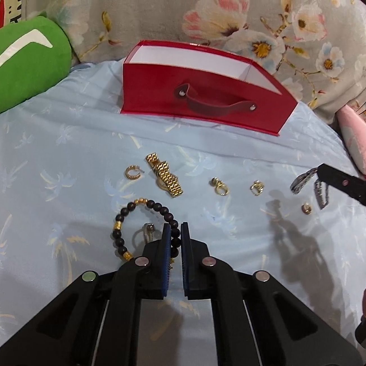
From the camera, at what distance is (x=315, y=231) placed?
0.605ft

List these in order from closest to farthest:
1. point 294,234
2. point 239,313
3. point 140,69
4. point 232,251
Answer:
point 239,313 → point 232,251 → point 294,234 → point 140,69

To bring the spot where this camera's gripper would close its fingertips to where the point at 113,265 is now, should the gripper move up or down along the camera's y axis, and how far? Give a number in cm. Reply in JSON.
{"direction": "down", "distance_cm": 3.2}

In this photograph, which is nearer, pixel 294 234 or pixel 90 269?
pixel 90 269

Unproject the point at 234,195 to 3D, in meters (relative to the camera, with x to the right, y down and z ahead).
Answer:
(0.060, 0.014, 0.195)

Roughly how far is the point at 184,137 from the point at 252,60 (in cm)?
38.4

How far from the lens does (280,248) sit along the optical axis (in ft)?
0.523

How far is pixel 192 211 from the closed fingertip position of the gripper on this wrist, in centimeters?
4.3

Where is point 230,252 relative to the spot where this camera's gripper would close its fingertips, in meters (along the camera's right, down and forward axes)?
(0.051, 0.030, 0.018)

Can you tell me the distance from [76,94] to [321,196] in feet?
1.464

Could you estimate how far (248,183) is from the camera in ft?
0.697

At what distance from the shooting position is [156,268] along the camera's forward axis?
0.071 m

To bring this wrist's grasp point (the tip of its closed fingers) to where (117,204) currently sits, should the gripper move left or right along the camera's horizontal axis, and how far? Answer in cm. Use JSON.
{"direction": "left", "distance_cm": 5.6}

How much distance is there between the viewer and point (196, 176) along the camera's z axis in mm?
200

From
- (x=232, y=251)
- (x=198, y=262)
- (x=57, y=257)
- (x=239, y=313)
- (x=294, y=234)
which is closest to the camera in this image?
(x=239, y=313)

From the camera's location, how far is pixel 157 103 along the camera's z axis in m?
0.263

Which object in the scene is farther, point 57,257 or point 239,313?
point 57,257

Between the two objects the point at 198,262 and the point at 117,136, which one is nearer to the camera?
the point at 198,262

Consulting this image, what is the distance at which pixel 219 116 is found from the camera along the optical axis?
26.6cm

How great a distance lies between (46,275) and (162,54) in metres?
0.510

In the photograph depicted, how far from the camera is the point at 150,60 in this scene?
1.254 feet

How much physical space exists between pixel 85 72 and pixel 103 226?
1.445 feet

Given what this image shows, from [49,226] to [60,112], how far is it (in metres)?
0.220

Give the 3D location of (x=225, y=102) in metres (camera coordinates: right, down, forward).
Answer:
(0.073, -0.136, 0.266)

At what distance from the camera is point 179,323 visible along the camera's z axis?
10.0cm

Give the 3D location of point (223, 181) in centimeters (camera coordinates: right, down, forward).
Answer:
(4.9, -0.2, 20.4)

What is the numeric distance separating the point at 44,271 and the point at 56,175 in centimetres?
10.8
